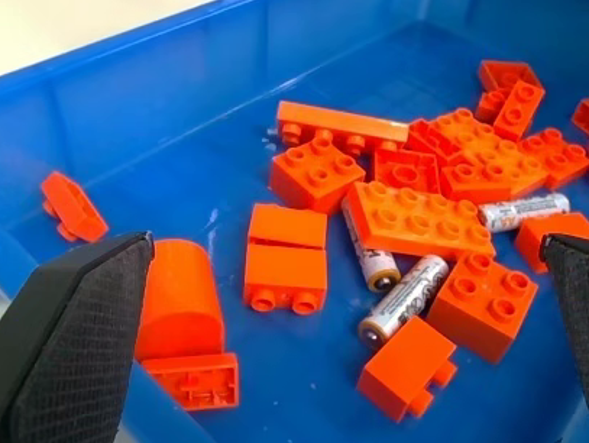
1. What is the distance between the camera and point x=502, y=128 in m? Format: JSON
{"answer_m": 0.291}
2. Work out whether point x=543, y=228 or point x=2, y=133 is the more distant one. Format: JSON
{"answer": "point x=543, y=228"}
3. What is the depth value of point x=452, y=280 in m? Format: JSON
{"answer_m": 0.216}
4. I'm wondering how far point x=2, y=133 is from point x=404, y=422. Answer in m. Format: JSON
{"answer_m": 0.179}
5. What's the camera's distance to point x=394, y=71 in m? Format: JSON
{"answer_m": 0.347}
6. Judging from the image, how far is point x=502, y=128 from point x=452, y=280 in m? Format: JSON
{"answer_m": 0.113}
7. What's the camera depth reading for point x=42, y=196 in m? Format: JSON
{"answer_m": 0.238}
